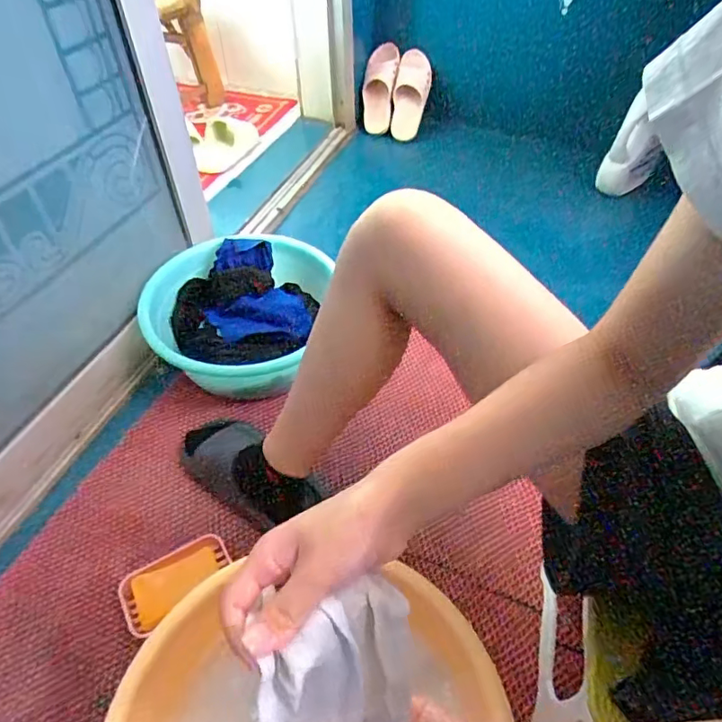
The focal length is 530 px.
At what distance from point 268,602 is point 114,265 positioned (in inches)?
25.79

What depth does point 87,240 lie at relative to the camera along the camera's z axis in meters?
0.719

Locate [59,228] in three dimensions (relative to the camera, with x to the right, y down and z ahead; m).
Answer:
(-0.386, -0.170, 0.676)

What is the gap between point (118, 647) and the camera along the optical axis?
0.713 metres

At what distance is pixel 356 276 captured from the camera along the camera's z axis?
0.584 m

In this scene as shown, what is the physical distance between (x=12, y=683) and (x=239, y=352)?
1.694 ft

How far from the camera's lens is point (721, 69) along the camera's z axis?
0.249 m

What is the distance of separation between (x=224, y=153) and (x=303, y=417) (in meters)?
0.926

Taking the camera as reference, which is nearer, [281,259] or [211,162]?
[281,259]

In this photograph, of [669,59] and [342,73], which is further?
[342,73]

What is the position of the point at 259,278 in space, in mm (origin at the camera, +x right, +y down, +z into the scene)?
(-174, -142, 911)

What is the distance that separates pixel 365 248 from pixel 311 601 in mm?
376

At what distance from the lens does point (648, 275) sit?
33.9cm

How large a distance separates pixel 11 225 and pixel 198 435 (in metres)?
0.346

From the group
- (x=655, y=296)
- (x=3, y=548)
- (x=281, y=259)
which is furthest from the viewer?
(x=281, y=259)

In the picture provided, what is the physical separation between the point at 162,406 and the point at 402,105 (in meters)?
1.007

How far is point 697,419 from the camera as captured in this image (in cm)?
42.3

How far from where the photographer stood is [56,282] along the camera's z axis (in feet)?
2.309

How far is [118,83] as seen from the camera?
0.687 metres

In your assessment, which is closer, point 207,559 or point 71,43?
point 71,43

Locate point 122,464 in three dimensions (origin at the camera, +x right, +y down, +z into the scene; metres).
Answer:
(-0.354, 0.154, 0.783)

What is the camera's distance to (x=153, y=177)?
80.2 centimetres

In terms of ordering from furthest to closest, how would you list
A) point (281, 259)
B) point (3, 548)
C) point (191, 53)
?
1. point (191, 53)
2. point (281, 259)
3. point (3, 548)
